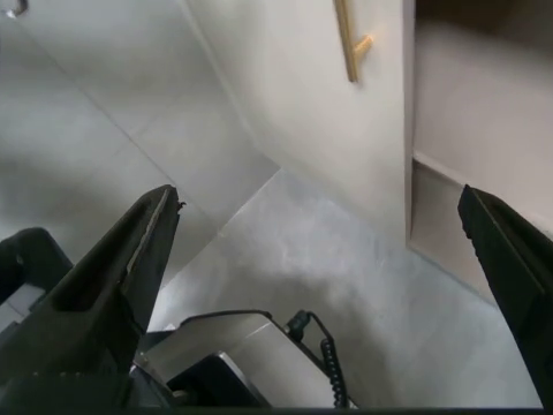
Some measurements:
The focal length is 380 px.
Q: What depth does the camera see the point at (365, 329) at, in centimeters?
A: 81.6 cm
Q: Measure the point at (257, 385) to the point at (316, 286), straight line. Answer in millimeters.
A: 296 mm
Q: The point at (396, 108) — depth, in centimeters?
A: 40.9 cm
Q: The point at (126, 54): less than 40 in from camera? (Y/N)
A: Y
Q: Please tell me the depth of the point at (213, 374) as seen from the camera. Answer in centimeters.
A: 67.6 cm
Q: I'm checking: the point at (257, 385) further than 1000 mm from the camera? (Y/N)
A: N
